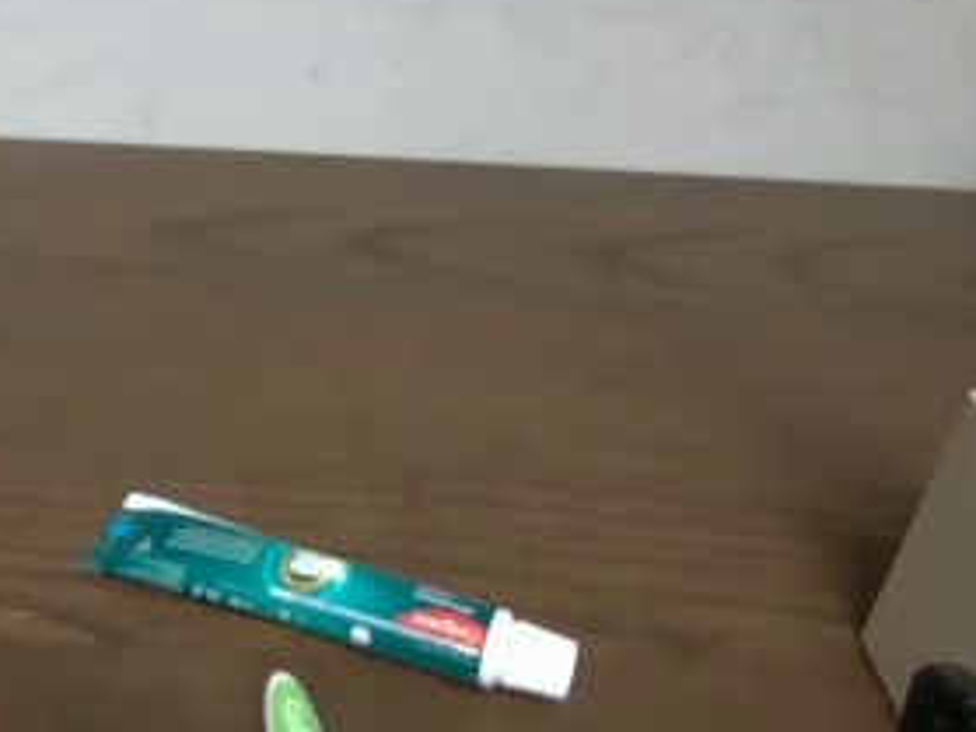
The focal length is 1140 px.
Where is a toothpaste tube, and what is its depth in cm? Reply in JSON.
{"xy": [173, 551], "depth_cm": 33.4}
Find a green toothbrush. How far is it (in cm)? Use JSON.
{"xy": [292, 723], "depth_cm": 27.8}
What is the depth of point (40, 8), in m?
0.572
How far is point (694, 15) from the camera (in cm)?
58.4
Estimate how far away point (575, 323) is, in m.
0.486
